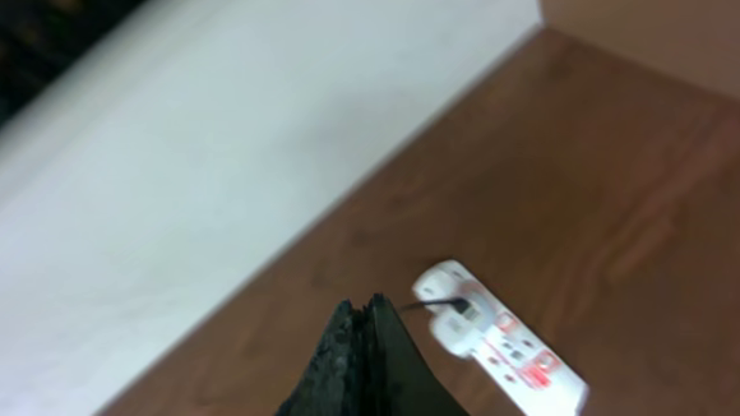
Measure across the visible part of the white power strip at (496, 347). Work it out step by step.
Physical size: about 6.5 cm
Edges: (481, 364), (521, 322)
Apparent size = sqrt((521 - 481)^2 + (364 - 322)^2) = 58 px
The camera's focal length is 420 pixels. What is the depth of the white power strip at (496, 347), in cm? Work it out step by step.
Depth = focal length * physical size / apparent size = 420 * 6.5 / 58 = 47.1 cm
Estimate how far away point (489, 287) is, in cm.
51.5
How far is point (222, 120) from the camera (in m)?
0.494
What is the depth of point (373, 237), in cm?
62.2
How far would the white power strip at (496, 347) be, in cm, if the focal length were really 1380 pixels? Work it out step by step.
Depth = focal length * physical size / apparent size = 1380 * 6.5 / 58 = 154.7 cm
